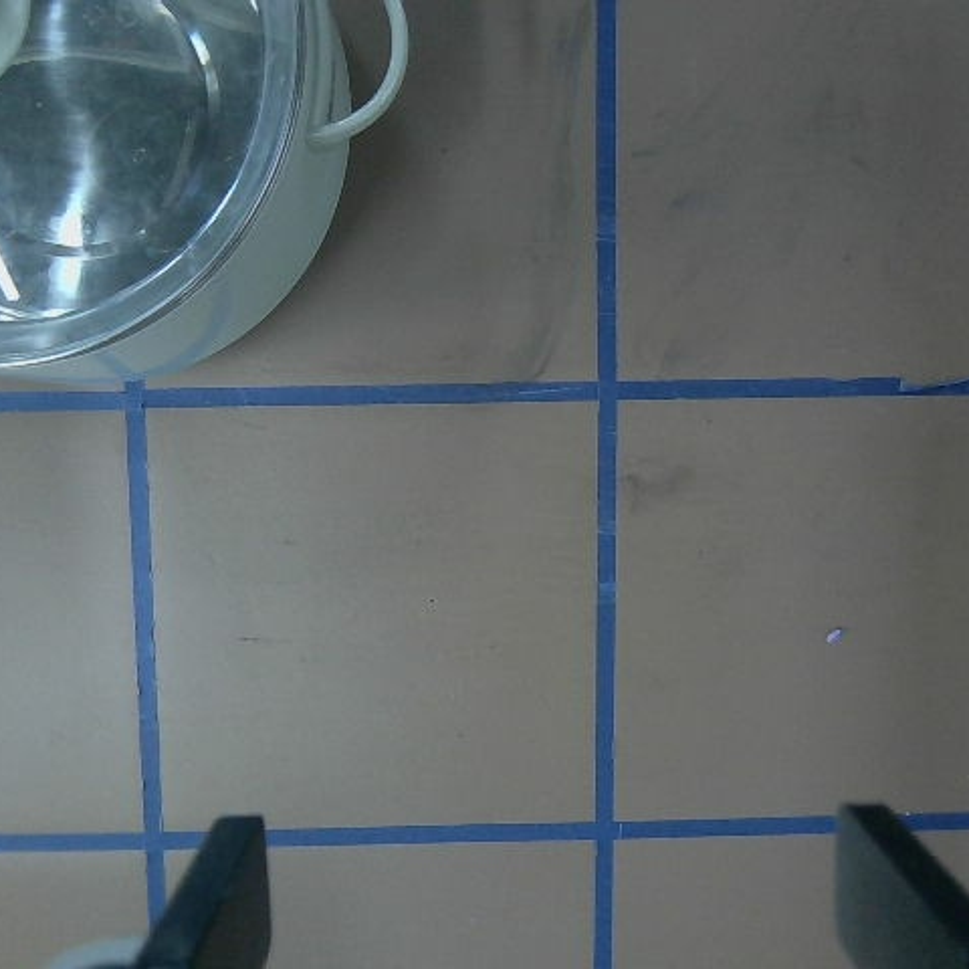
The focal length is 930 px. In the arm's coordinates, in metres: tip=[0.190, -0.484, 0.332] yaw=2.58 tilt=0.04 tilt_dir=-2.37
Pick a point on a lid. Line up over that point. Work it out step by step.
Lid: pixel (19, 223)
Going straight down, the gripper lands at: (494, 564)
Gap right in the image ≈ -0.201 m
Gap up in the image ≈ 0.162 m
Image right, in the arm's axes = (cos(yaw), sin(yaw)) = (cos(2.58), sin(2.58)) = (-0.846, 0.533)
Image up, in the arm's axes = (-sin(yaw), cos(yaw)) = (-0.533, -0.846)
Move = gap right × image right + gap up × image up = -0.201 × (-0.846, 0.533) + 0.162 × (-0.533, -0.846) = (0.084, -0.244) m
New position = tip + move = (0.190, -0.484) + (0.084, -0.244) = (0.274, -0.728) m
Distance to move = √(0.084² + (-0.244)²) = 0.258 m
Already lined up (within 0.02 m)? 0.258 ≥ 0.02, so no
